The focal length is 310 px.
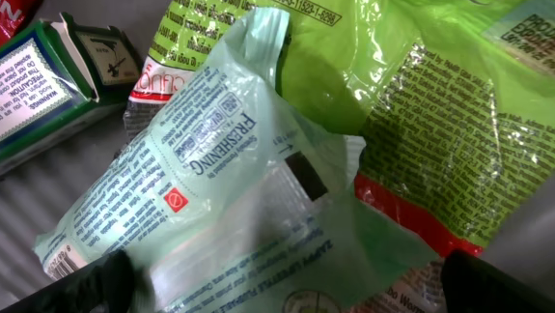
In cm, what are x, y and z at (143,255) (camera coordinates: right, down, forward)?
(-3.6, 2.7, 8.6)

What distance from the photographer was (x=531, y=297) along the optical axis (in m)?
0.063

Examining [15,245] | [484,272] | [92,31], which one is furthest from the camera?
[15,245]

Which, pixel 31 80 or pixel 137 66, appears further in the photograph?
pixel 137 66

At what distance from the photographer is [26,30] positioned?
0.281 ft

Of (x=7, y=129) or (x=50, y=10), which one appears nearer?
(x=7, y=129)

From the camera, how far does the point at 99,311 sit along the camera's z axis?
0.268 feet

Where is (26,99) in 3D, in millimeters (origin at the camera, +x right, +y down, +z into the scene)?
(-70, -16, 89)

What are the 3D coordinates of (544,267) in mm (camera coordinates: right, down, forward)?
(101, 42, 114)

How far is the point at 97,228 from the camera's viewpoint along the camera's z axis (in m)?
0.088

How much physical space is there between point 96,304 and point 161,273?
0.017 meters

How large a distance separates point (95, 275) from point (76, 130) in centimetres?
6.5

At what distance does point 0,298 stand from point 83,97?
137 mm

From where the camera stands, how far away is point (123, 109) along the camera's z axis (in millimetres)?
124

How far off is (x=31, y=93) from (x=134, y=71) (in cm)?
3.2

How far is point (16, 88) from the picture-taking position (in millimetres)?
88

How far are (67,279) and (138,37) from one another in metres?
0.085

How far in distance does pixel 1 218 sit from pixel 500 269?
0.217 m

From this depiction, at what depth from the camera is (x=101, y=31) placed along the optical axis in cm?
10.4

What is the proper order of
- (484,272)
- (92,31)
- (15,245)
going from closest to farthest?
(484,272) → (92,31) → (15,245)

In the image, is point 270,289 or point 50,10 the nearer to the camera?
point 270,289

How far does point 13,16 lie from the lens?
11.4 cm

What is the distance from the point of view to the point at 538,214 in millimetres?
117
